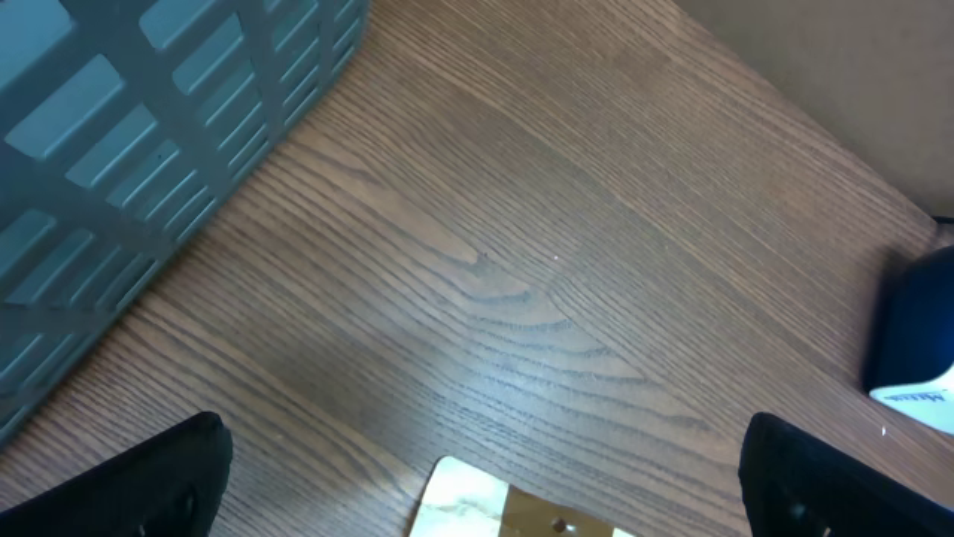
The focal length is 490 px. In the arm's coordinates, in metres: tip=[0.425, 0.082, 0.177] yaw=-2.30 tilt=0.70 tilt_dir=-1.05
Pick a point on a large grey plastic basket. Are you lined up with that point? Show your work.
Large grey plastic basket: at (157, 88)
Spot straight below the gripper: (392, 392)
Offset right in the image ≈ -0.079 m
Offset up in the image ≈ 0.085 m
Image right, in the arm's axes = (cos(yaw), sin(yaw)) = (cos(-2.30), sin(-2.30)) = (-0.666, -0.746)
Image up, in the arm's axes = (-sin(yaw), cos(yaw)) = (0.746, -0.666)
Move = offset right × image right + offset up × image up = -0.079 × (-0.666, -0.746) + 0.085 × (0.746, -0.666) = (0.116, 0.002) m
Goal = tip + move = (0.425, 0.082) + (0.116, 0.002) = (0.541, 0.084) m
Length of the move = √(0.116² + 0.002²) = 0.116 m
Lined up (within 0.02 m)? 0.116 ≥ 0.02, so no
